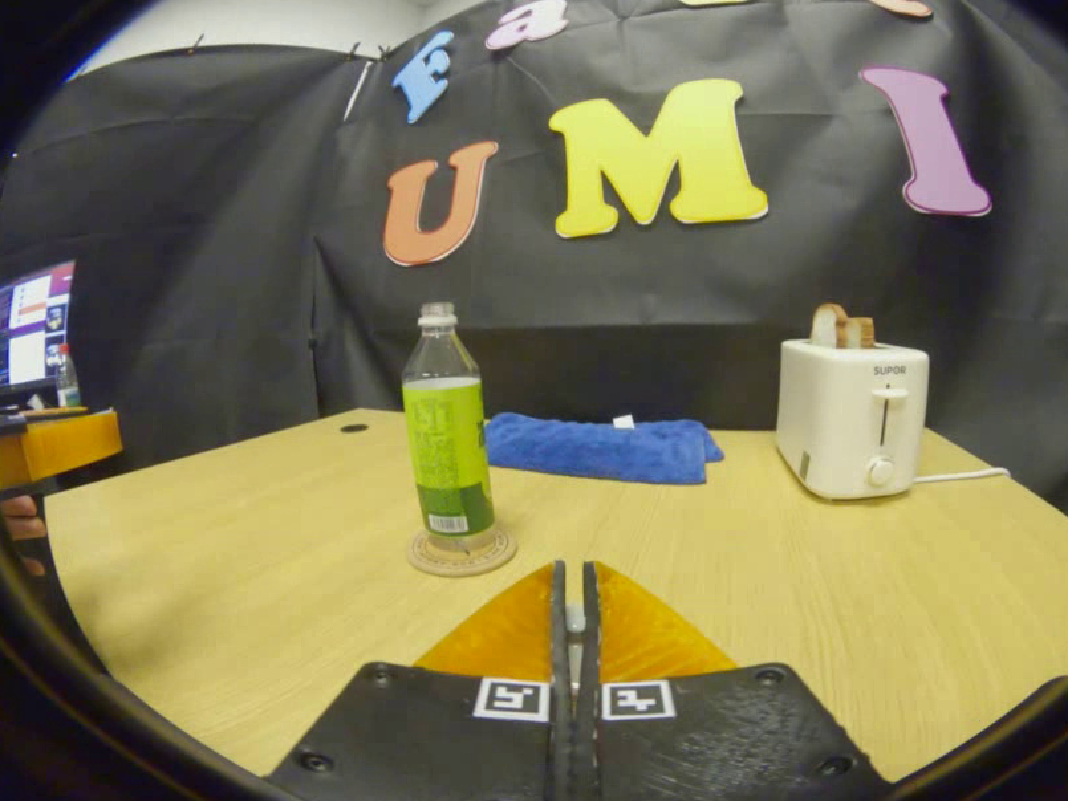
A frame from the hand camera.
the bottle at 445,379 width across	0.056 m
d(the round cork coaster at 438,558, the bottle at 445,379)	0.158 m
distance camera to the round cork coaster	0.312 m
